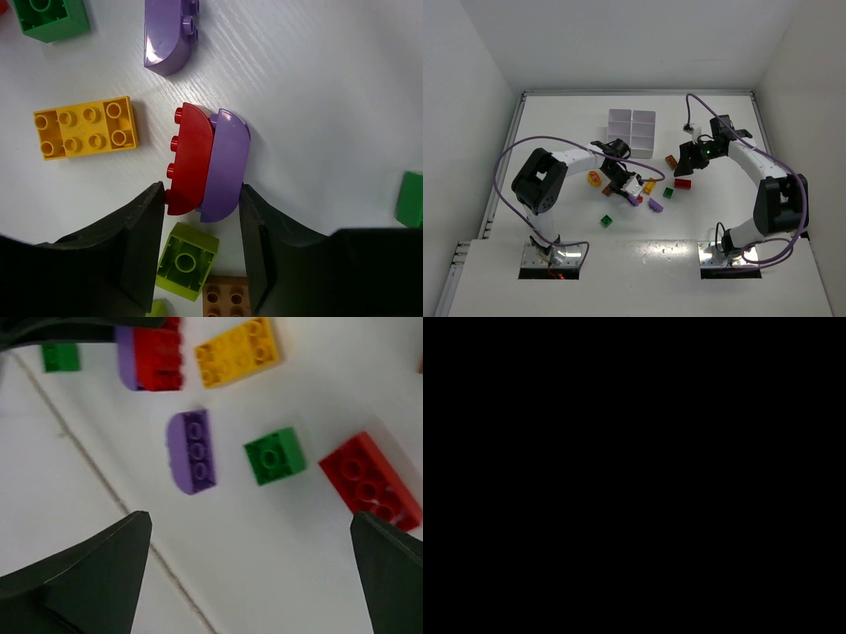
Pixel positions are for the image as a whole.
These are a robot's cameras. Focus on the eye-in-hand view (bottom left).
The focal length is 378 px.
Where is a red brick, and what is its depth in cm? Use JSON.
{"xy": [372, 479], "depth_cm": 22.3}
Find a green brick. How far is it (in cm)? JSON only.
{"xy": [275, 454], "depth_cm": 25.3}
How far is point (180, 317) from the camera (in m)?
0.297
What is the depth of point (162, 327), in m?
0.286
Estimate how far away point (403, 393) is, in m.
0.222
